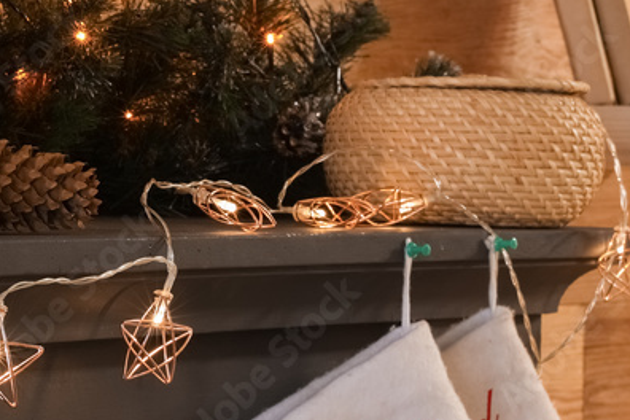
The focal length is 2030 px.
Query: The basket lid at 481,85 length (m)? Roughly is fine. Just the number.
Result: 0.20
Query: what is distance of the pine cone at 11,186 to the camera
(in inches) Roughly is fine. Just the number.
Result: 59
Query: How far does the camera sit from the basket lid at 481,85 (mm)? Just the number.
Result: 1702
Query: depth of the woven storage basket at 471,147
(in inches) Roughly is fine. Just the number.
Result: 67
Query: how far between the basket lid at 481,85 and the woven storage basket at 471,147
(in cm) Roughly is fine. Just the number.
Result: 5
